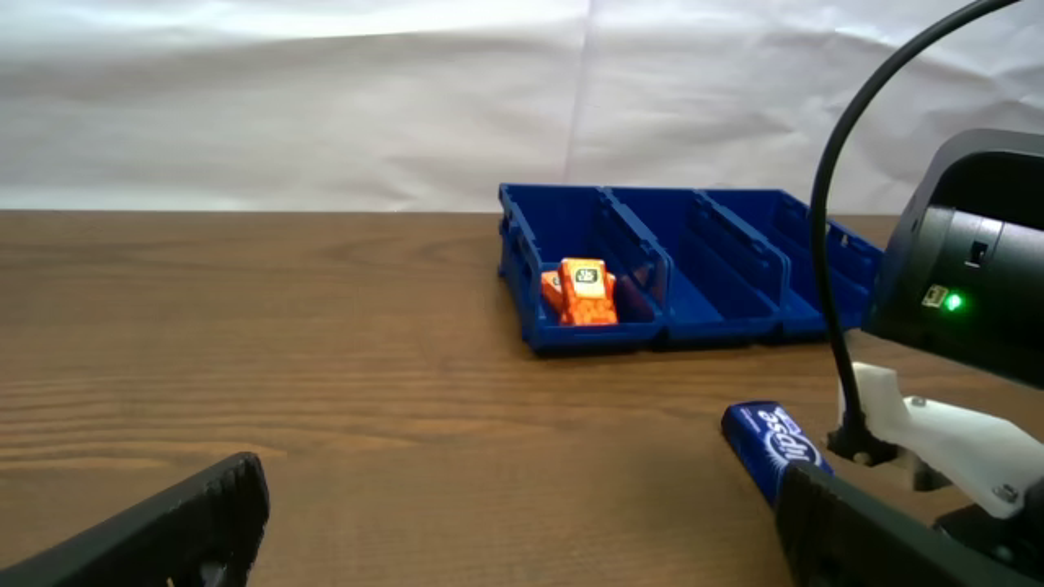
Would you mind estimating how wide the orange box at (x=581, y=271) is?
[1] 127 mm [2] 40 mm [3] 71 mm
2
